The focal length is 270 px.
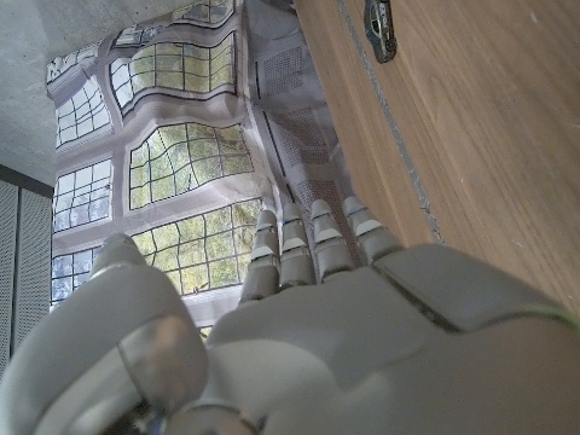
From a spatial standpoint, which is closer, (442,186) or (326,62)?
(442,186)

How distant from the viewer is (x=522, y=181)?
21.5cm

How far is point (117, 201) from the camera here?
0.643 metres

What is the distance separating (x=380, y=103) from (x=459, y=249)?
0.208 meters

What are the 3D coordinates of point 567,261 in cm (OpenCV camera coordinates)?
(17.1, 2.6, 19.8)

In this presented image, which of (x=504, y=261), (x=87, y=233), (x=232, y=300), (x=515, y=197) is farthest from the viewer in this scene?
(x=87, y=233)

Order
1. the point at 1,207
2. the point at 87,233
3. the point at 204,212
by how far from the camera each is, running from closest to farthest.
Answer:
the point at 204,212, the point at 87,233, the point at 1,207

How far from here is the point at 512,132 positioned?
21.2 centimetres

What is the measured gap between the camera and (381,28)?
0.320 metres

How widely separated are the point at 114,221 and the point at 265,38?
0.628 meters

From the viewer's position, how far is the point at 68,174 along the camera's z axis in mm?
707

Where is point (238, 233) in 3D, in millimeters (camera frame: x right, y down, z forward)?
(-111, 32, 557)

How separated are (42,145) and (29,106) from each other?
249mm

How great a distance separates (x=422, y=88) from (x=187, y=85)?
23.84 inches

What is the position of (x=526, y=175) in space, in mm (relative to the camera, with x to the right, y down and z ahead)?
(156, -25, 210)

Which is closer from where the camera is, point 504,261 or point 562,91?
point 562,91

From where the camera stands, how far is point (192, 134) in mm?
621

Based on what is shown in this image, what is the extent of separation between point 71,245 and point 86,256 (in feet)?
0.187

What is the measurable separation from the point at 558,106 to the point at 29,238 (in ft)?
6.191

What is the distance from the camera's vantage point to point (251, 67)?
75.5 centimetres

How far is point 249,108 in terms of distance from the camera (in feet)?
2.317

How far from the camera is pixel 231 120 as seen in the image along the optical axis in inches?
27.34
